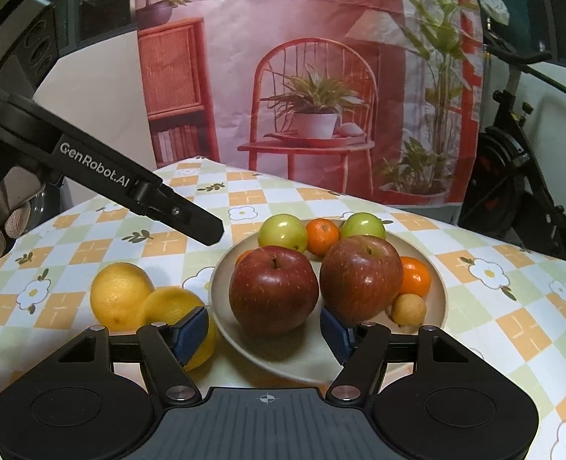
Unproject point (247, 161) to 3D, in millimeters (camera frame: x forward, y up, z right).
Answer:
(888, 222, -112)

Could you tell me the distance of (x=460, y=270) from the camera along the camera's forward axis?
26.2cm

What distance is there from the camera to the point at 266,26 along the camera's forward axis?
67.3cm

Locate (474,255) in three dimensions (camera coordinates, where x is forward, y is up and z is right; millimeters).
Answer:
(286, -28, 237)

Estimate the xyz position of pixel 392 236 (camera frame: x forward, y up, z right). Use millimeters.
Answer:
(272, -6, 112)

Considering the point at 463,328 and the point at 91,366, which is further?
the point at 463,328

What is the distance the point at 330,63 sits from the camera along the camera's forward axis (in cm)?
75.6

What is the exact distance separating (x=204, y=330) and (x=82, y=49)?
1.351 m

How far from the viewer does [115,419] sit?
40 mm

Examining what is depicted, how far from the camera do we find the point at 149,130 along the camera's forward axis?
0.772 m

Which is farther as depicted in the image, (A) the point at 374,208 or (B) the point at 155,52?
(B) the point at 155,52

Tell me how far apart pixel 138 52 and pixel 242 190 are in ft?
2.066

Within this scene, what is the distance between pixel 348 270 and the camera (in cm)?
18.4

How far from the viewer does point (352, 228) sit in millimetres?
261

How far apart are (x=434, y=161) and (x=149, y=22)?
3.613ft

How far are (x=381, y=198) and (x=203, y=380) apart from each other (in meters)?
0.984

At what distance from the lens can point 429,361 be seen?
6.3 centimetres

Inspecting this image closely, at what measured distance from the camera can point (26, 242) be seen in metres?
0.331

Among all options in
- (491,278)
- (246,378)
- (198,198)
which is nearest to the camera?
(246,378)

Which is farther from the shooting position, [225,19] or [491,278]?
[225,19]

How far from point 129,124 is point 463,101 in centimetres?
137.7

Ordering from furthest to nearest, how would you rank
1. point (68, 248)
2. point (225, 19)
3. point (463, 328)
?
point (225, 19)
point (68, 248)
point (463, 328)

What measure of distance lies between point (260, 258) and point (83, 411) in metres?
0.134
